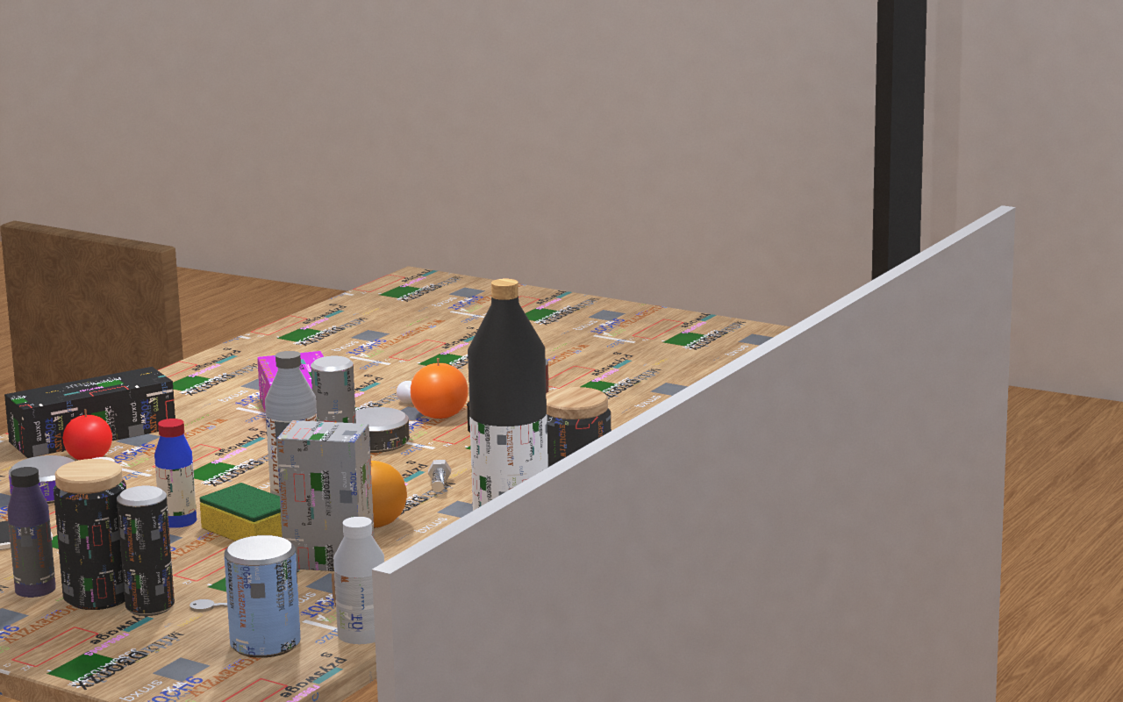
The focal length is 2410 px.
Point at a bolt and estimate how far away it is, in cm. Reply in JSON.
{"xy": [439, 474], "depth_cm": 294.8}
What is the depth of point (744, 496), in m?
2.74
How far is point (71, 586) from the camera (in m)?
2.62
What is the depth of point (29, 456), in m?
3.09
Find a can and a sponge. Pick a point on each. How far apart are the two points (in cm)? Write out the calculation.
Can: at (262, 596), depth ≈ 247.5 cm
Sponge: at (241, 512), depth ≈ 278.3 cm
Gap across the image ≈ 9.0 cm
Depth gap = 278.3 - 247.5 = 30.8 cm
Distance = sqrt(gap across the image^2 + depth gap^2) = sqrt(9.0^2 + 30.8^2) = 32.1 cm
